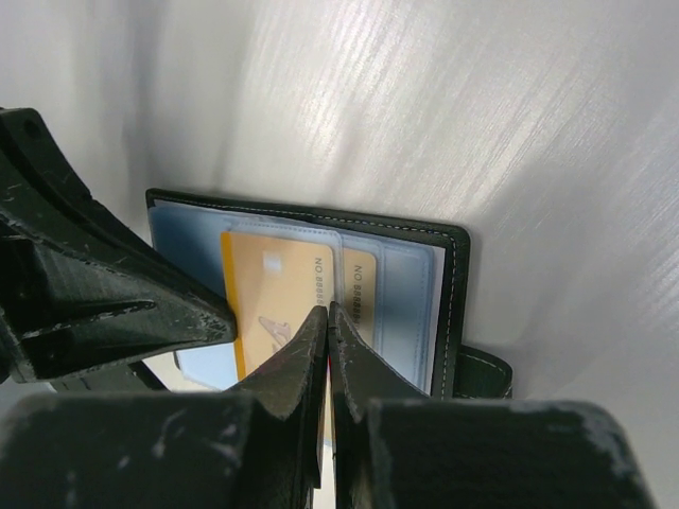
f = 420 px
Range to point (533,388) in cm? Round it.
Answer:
13 centimetres
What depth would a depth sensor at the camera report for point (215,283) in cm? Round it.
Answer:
19 centimetres
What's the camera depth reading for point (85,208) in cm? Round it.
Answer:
17 centimetres
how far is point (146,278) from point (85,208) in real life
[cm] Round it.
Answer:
4 centimetres
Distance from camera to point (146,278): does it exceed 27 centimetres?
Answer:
No
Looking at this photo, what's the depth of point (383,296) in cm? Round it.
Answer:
14 centimetres
